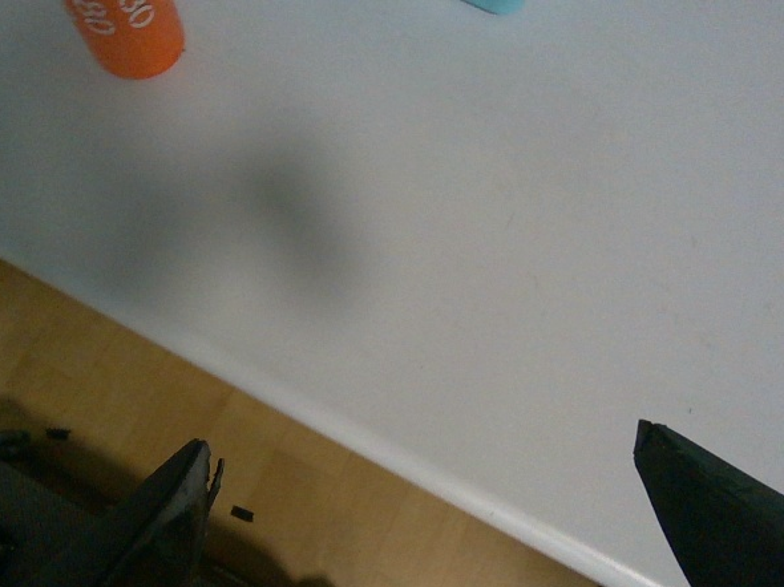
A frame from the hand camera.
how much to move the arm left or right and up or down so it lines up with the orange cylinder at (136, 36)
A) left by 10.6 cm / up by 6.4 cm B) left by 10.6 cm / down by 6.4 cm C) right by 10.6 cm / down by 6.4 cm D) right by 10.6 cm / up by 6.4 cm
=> A
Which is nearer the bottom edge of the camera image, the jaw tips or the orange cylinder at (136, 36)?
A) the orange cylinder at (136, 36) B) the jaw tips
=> B
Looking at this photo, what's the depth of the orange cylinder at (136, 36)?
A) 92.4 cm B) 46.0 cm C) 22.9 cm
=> C
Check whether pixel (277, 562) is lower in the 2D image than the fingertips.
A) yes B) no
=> A
